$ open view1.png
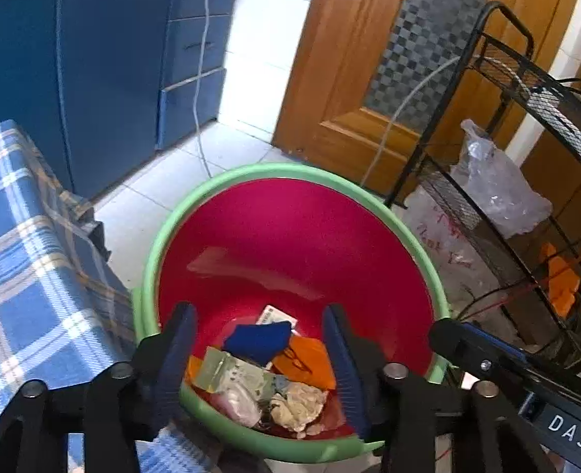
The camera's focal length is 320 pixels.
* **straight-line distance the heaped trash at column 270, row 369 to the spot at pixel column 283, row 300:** 4 inches.
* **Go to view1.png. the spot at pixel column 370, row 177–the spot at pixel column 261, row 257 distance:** 37 inches.
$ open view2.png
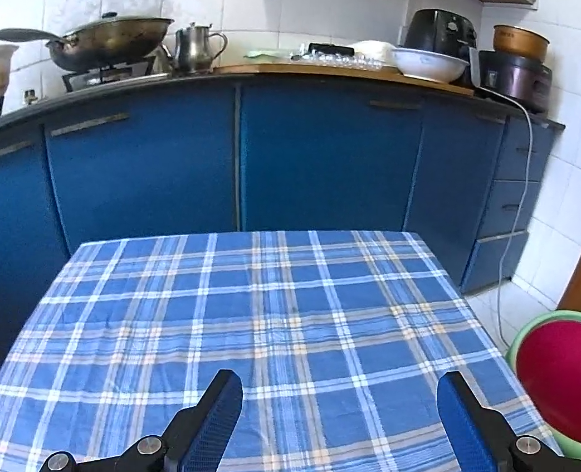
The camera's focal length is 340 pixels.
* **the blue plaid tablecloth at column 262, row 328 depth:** 13 inches.
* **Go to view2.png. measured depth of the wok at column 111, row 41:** 23 inches.
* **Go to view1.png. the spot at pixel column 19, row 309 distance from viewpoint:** 5 inches.
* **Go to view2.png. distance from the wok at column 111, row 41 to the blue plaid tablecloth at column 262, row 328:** 27 inches.
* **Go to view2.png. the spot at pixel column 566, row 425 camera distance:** 15 inches.
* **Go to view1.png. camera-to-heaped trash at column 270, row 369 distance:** 16 inches.
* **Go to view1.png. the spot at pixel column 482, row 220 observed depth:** 15 inches.
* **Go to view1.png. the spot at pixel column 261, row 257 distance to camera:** 15 inches.
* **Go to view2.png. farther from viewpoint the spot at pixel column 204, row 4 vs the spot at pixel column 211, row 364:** The spot at pixel column 204, row 4.
